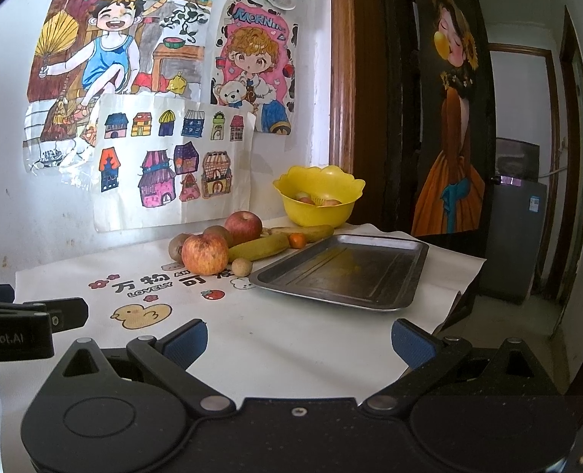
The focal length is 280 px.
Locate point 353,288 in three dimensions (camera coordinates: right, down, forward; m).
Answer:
(0.078, 0.066, 0.350)

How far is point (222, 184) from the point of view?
62.4 centimetres

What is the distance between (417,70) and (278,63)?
54.1 cm

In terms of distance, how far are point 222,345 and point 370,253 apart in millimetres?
339

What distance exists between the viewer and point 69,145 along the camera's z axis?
37.0cm

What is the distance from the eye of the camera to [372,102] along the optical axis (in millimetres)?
755

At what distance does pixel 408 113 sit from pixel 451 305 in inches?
31.09

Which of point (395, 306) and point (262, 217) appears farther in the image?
point (262, 217)

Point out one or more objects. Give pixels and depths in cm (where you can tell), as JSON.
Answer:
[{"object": "metal tray", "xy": [346, 271], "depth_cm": 41.4}, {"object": "yellow bowl", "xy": [319, 195]}, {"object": "small orange fruit", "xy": [297, 240], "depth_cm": 52.4}, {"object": "white cloth", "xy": [296, 326], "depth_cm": 27.2}, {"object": "small beige fruit", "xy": [242, 267], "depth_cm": 38.9}]

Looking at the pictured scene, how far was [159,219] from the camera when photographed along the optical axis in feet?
1.726

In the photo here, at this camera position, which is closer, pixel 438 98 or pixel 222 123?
pixel 222 123

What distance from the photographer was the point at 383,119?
2.669 feet

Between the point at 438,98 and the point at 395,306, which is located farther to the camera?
the point at 438,98

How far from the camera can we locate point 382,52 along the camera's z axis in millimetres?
749

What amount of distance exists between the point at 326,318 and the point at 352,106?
24.43 inches

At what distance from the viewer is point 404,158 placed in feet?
2.922

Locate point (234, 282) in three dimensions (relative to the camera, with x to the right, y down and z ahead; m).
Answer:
(-0.076, 0.062, 0.373)

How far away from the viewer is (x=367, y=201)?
32.67 inches
